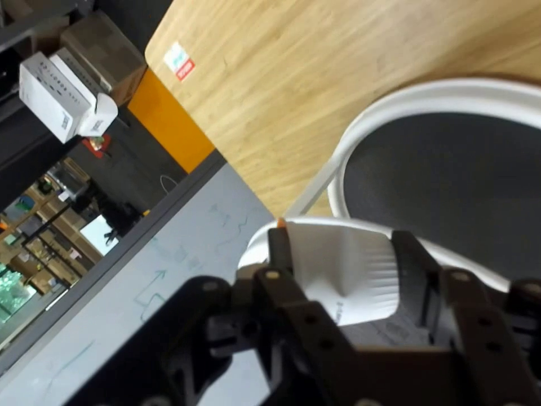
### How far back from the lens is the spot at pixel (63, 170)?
around 400.1 centimeters

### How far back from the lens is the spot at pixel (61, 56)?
around 192.5 centimeters

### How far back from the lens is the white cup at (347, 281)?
around 15.8 centimeters

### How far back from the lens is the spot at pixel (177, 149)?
around 258.9 centimeters

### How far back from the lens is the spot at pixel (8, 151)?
around 220.2 centimeters

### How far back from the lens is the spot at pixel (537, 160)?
around 30.6 centimeters

